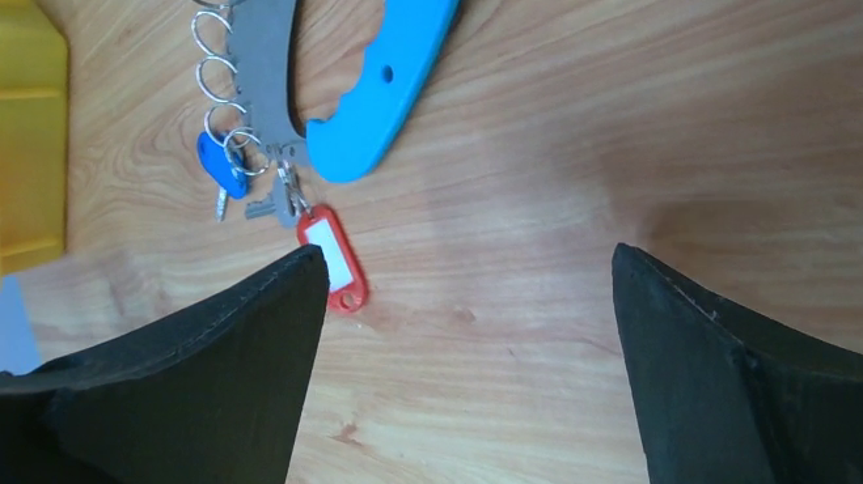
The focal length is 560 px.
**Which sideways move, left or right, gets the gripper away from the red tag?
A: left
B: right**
B

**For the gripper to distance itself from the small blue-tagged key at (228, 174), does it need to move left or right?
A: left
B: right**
B

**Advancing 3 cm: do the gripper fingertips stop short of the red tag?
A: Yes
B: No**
A

